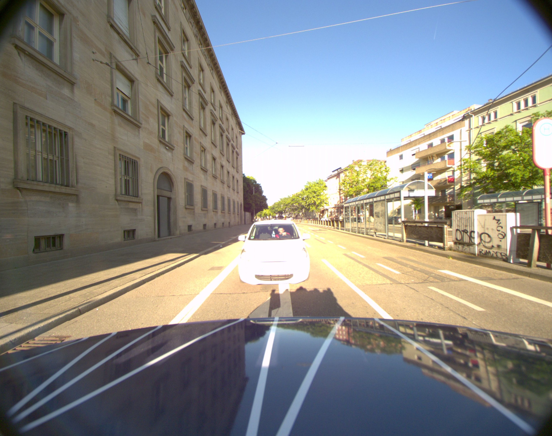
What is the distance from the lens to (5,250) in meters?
5.29

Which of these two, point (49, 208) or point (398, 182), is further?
point (398, 182)

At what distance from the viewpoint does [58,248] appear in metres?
6.68

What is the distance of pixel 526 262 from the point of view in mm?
4887

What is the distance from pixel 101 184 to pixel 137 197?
2.08 metres

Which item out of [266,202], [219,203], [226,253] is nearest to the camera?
[226,253]

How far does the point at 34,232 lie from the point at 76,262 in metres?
1.49

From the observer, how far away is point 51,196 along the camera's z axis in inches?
250

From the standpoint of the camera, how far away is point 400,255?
770 centimetres

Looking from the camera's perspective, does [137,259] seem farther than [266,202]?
No

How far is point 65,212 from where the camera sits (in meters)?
6.78

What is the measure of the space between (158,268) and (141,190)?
6.42 m

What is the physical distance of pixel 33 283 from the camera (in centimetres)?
479

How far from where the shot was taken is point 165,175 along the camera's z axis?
520 inches

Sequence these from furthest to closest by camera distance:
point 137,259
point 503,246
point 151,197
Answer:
1. point 151,197
2. point 137,259
3. point 503,246

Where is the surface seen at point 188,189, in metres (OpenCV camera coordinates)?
(-7.41, -2.58, 16.28)

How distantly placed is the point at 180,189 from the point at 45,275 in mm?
10198

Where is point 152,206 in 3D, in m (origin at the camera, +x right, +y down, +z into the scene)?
(-7.39, -0.80, 11.48)

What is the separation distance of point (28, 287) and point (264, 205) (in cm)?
5962

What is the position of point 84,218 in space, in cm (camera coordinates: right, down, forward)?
(-744, -6, 750)

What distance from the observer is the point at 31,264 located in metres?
5.82

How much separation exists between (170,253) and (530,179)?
33614 mm

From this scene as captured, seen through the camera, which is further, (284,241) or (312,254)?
(312,254)
